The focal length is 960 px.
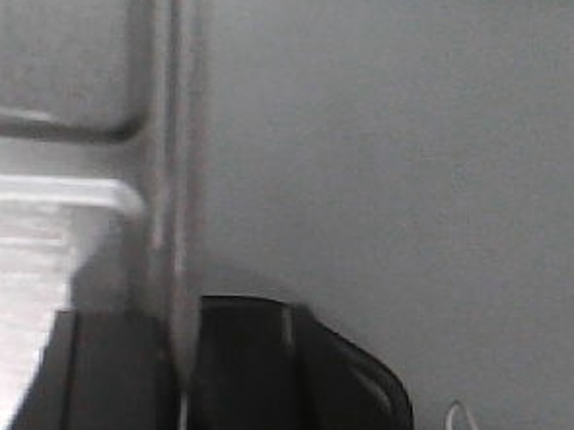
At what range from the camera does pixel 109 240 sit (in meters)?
0.127

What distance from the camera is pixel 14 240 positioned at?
129 mm

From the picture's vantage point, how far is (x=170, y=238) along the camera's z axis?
119 mm

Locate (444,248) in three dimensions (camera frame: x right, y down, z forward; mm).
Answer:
(160, 32, 1030)

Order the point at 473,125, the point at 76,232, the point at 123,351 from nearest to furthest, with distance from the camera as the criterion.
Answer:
the point at 123,351
the point at 76,232
the point at 473,125

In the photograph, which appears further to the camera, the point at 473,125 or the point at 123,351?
the point at 473,125

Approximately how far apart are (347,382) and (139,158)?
0.044 m

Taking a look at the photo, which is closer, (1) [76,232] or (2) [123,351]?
(2) [123,351]

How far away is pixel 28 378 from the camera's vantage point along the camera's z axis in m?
0.135

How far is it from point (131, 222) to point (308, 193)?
0.882 meters

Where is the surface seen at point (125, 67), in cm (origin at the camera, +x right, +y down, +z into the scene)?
(-2.1, -1.9, 12.1)

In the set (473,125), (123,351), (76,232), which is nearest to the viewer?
(123,351)

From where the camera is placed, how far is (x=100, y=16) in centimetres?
11.8

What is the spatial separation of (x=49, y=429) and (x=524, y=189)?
977 mm

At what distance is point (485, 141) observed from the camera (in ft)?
3.300

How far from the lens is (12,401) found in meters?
0.137

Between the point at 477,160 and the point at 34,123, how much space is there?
0.914m

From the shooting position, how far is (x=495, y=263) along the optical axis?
1.040 meters

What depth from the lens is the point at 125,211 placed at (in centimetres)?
12.6

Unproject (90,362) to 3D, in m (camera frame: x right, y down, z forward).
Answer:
(-0.020, 0.015, 0.098)

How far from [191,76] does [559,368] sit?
3.319 feet
